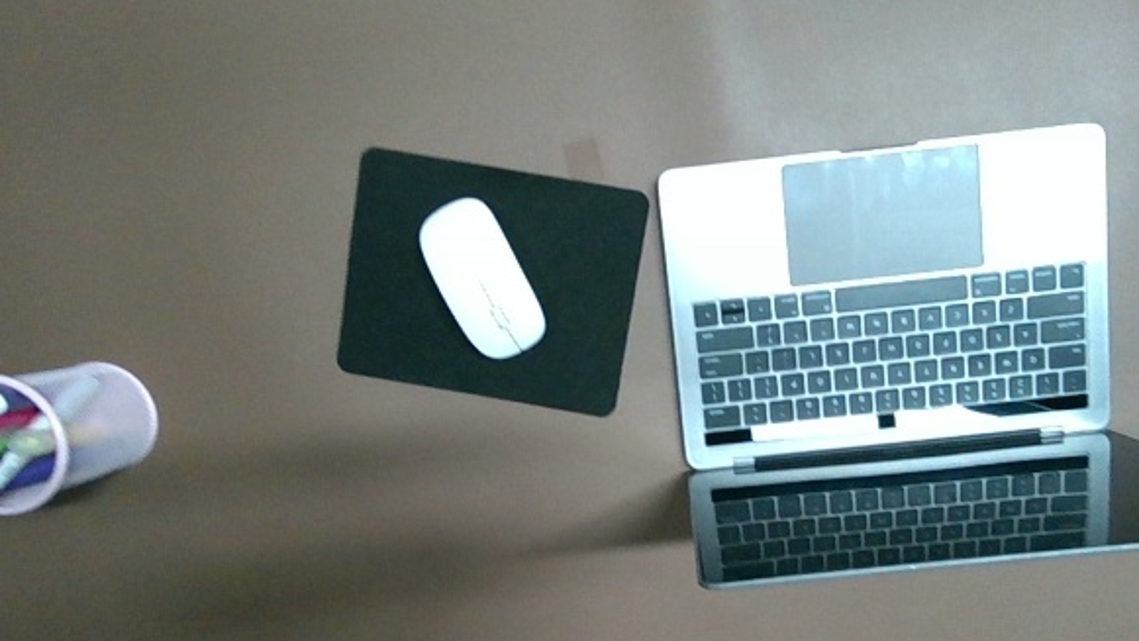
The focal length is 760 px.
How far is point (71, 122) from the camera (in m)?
0.53
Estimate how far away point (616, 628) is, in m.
0.57
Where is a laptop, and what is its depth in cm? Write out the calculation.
Pixel: (887, 306)
Edge pixels: (673, 333), (1106, 286)
Size in pixels = √((1106 − 673)² + (333 − 286)²) = 436 px
Real size ≈ 30.1 cm
Distance from the camera = focal length × real size ÷ size in pixels = 760 × 30.1 ÷ 436 = 52.5 cm
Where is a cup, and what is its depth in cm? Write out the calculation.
Pixel: (75, 424)
Edge pixels: (65, 369), (81, 482)
Size in pixels = √((81 − 65)² + (482 − 369)²) = 114 px
Real size ≈ 7.9 cm
Distance from the camera = focal length × real size ÷ size in pixels = 760 × 7.9 ÷ 114 = 52.7 cm
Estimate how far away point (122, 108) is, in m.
0.53
